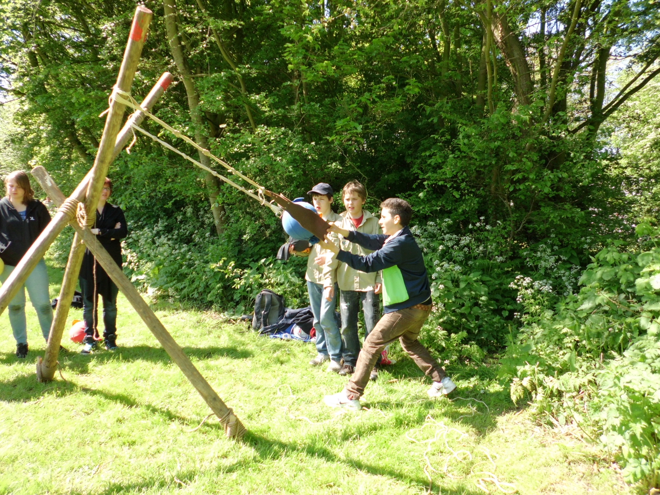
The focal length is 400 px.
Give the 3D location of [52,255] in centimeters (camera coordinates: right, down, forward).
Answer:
(-690, 19, 1005)

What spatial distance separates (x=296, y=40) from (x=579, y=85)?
160 inches

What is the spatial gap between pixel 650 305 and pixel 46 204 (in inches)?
491

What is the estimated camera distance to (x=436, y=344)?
164 inches

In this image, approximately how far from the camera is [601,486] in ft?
7.96

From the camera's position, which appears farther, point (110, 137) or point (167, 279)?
point (167, 279)

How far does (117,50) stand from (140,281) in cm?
384

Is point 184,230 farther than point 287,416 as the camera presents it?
Yes

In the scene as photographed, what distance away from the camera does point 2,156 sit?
46.6ft

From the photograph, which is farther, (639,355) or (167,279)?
(167,279)

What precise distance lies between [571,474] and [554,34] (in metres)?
6.03

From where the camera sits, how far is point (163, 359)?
168 inches

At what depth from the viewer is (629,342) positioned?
302 cm

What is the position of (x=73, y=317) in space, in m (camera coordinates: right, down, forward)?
(-3.52, 0.96, 5.57)

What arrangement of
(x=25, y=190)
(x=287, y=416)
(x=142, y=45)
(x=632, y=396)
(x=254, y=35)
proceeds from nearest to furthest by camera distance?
(x=632, y=396) < (x=142, y=45) < (x=287, y=416) < (x=25, y=190) < (x=254, y=35)

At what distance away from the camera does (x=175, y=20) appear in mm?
6660

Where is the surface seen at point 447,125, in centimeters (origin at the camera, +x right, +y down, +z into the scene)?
(183, -190, 628)

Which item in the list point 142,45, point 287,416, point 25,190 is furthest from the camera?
point 25,190

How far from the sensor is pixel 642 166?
23.0 feet

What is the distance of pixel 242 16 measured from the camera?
25.0 ft

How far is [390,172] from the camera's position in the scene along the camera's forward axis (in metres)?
7.31

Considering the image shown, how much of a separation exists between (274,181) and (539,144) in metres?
3.64

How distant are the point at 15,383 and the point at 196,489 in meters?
2.48
